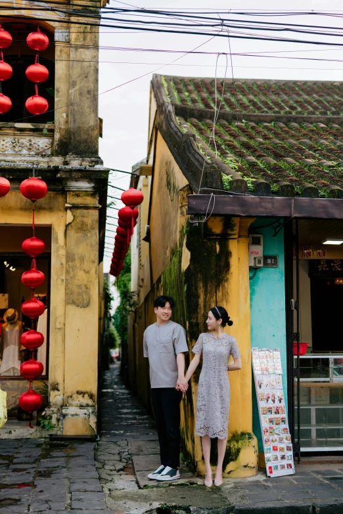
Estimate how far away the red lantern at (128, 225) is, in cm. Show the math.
Opposite edges: (117, 222), (136, 224)
True size ≈ 37.8 cm
Apparent size = √((136 - 117)² + (224 - 222)²) = 19 px
Focal length ≈ 580 px
Depth = focal length × true size / apparent size = 580 × 37.8 / 19 = 1153.9 cm
